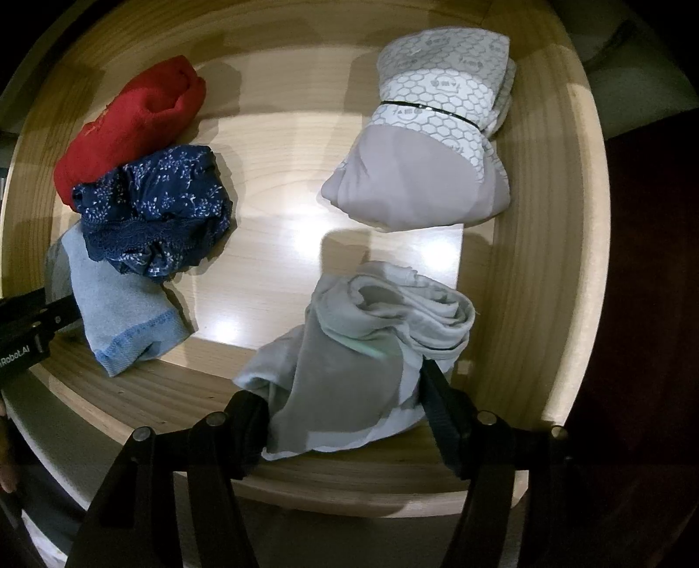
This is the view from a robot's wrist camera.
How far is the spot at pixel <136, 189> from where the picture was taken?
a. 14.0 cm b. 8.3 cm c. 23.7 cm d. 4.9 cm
c.
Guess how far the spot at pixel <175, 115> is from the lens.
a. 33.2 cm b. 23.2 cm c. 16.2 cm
b.
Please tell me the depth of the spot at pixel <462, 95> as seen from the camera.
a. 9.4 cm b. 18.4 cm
b.
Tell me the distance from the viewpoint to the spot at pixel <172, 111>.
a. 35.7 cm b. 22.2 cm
b.
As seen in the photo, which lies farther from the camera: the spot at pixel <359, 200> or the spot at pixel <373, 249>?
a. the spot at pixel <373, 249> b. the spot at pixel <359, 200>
a.
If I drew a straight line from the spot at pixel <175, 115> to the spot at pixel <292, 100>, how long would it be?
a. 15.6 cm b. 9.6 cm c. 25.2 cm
a.
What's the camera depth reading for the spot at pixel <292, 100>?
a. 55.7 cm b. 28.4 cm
b.
